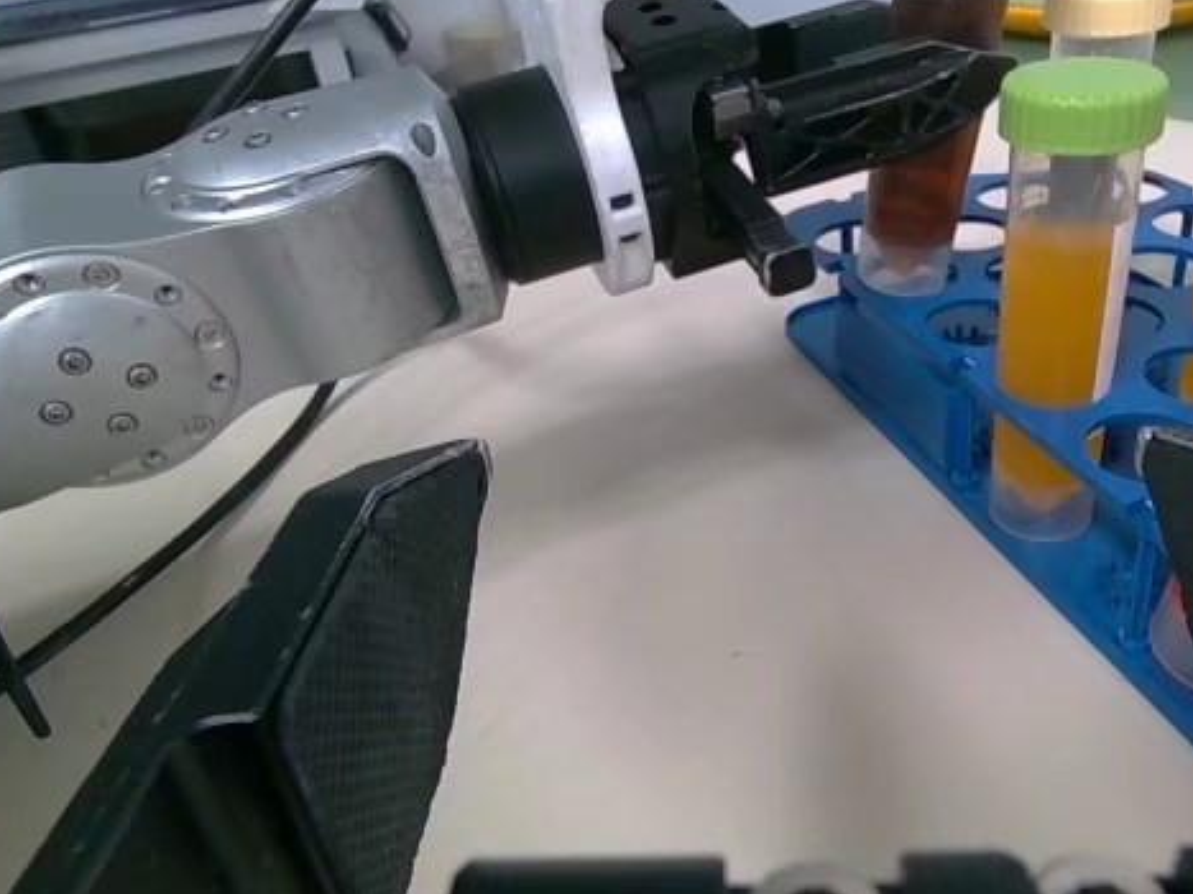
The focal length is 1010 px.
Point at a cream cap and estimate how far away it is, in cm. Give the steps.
Pixel: (1109, 1)
Endpoints: (1046, 2), (1171, 2)
Size in the image = 1171 − 1046 = 125 px
Actual size ≈ 3.5 cm
Distance from the camera = focal length × actual size / size in the image = 1010 × 3.5 / 125 = 28.3 cm
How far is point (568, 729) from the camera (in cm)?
22.4
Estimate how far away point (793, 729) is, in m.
0.22
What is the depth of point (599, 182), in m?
0.22
